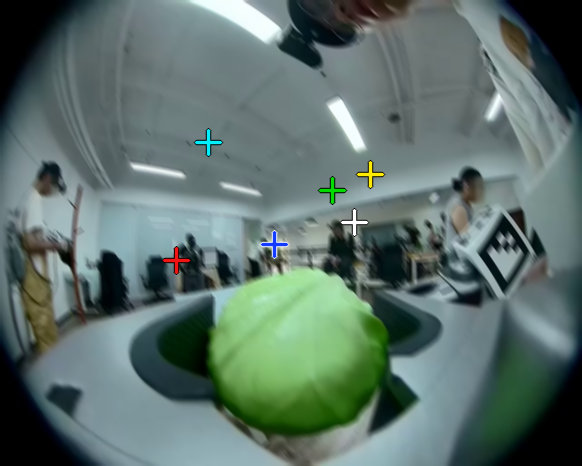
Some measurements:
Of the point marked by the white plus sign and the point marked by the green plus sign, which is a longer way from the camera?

The point marked by the white plus sign

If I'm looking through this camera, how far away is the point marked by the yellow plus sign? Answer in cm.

289 centimeters

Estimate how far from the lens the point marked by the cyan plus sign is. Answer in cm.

249 centimeters

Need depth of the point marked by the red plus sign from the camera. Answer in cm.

219 centimeters

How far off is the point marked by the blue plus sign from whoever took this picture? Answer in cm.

553 centimeters

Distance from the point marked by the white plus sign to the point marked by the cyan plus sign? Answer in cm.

585 centimeters

